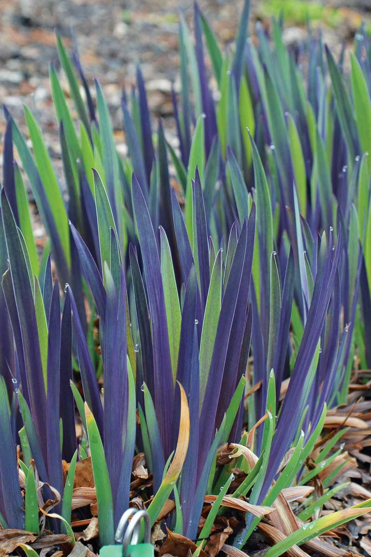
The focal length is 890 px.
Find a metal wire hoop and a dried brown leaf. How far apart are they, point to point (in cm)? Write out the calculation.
Metal wire hoop: pixel (132, 528), depth ≈ 73.2 cm
Dried brown leaf: pixel (240, 505), depth ≈ 86.1 cm
Offset in the image plane ≈ 9.8 cm
Depth offset = 86.1 - 73.2 = 12.9 cm
Distance = sqrt(offset in the image plane^2 + depth offset^2) = sqrt(9.8^2 + 12.9^2) = 16.2 cm
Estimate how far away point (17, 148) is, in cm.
110.2
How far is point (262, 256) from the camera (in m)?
1.01
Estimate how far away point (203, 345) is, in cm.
85.4
